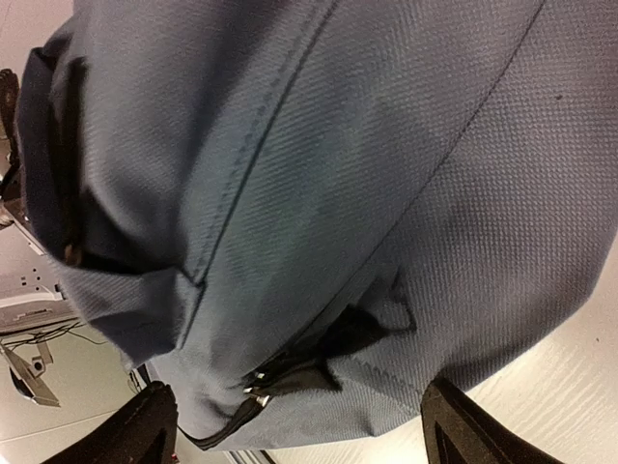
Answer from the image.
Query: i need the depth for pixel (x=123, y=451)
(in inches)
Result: 2.4in
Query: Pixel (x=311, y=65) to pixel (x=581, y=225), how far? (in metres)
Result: 0.074m
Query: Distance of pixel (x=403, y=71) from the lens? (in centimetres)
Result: 6.3cm
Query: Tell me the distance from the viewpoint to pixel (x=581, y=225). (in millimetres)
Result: 60mm
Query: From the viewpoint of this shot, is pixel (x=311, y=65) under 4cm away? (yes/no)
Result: no
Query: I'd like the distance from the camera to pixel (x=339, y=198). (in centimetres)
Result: 8.0cm
